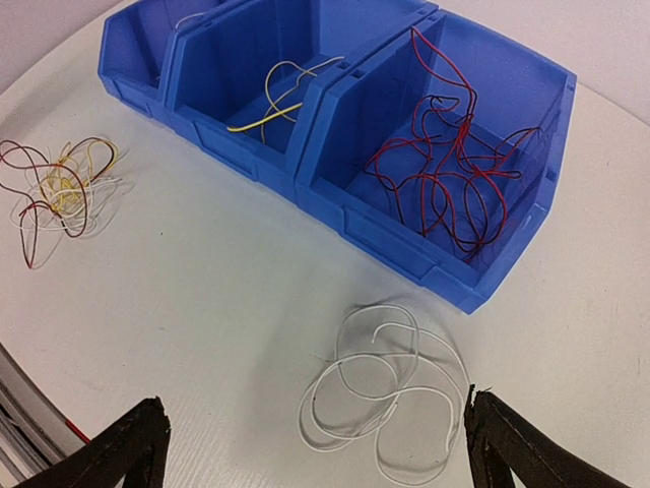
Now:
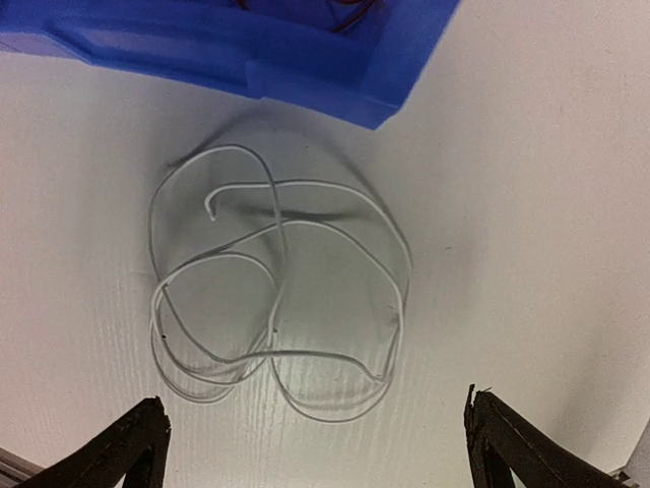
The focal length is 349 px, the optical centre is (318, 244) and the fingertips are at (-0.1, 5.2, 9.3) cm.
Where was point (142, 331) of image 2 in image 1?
[300, 392]
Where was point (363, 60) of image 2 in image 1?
[476, 277]
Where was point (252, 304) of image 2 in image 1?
[379, 393]
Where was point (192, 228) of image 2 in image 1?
[359, 342]
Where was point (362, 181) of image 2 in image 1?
[454, 346]
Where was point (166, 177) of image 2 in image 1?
[353, 311]
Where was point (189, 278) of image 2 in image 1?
[347, 367]
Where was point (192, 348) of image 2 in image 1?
[329, 411]
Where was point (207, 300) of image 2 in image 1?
[353, 384]
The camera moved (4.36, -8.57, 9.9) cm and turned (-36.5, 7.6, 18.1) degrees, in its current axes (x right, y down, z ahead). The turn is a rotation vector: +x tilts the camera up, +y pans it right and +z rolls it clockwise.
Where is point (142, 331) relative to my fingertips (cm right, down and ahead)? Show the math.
Match in image 1: (300, 392)
Lens distortion: large, but it has little effect on this depth
Corrected for the turn = (300, 392) rotated by (36.5, -7.6, -18.1) degrees = (265, 170)
Disparity in y = 170 - 331 = -161 px
Pixels from centre = 170 - 244 = -74 px
Depth = (focal length × move down - pixels from centre × move ahead) / disparity = (349 × (-8.57) - (-74) × 9.9) / (-161) = (-2990.93 - (-732.6)) / (-161) = -2258.33 / (-161) = 14.0 cm
Right of the camera ≈ -7.9 cm
Down from the camera ≈ 3.9 cm
Offset = (right, down, depth) - fingertips = (-7.9, 3.9, 14.0) - (-0.1, 5.2, 9.3) = (-7.8, -1.3, 4.7) cm
Would closing now pinch that exact spot? no
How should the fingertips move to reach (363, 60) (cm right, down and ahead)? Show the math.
Match in image 1: (476, 277)
Lens distortion: too large to triangulate
Estimated depth ≈ 7.7 cm
Right of the camera ≈ 1.1 cm
Down from the camera ≈ -4.5 cm
Offset = (right, down, depth) - fingertips = (1.1, -4.5, 7.7) - (-0.1, 5.2, 9.3) = (1.2, -9.7, -1.6) cm
Would closing now pinch that exact spot? no
